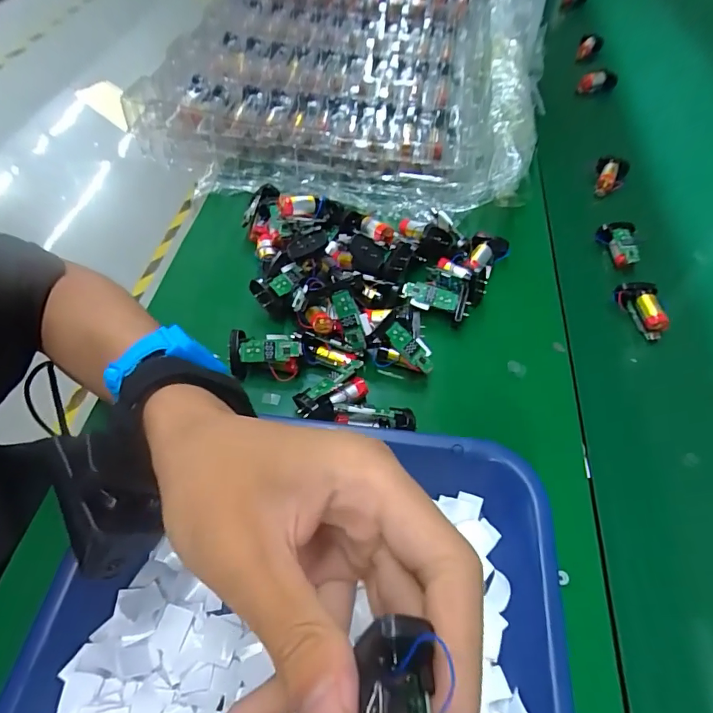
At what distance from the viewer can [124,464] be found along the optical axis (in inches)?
7.73

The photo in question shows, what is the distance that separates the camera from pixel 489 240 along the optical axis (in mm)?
405

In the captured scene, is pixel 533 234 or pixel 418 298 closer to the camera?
pixel 418 298

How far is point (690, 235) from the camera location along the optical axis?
77.8cm

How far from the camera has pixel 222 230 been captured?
0.47 m

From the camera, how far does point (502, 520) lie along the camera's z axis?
26.4 centimetres

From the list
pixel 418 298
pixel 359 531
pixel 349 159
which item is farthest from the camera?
pixel 349 159

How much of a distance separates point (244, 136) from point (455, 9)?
0.38 m

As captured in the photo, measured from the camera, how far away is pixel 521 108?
0.48m

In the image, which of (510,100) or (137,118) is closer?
(137,118)

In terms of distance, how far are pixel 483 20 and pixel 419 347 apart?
48.6 cm

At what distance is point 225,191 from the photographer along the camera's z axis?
459 millimetres

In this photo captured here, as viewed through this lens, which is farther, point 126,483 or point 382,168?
point 382,168

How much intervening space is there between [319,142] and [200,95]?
0.522ft

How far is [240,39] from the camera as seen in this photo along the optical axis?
52.2 centimetres

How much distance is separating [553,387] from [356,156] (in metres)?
0.26

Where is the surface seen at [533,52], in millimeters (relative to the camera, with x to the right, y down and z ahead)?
(222, -379, 567)

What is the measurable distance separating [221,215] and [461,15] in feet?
1.36

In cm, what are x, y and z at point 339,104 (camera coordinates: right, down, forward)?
(-1.6, -25.1, 45.8)

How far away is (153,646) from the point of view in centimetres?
23.0

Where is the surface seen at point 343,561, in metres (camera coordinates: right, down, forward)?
(-0.005, 0.074, 0.162)

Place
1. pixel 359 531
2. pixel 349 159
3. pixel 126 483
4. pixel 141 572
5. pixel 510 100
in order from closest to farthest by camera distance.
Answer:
pixel 359 531 < pixel 126 483 < pixel 141 572 < pixel 349 159 < pixel 510 100

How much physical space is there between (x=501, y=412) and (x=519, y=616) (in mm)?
169
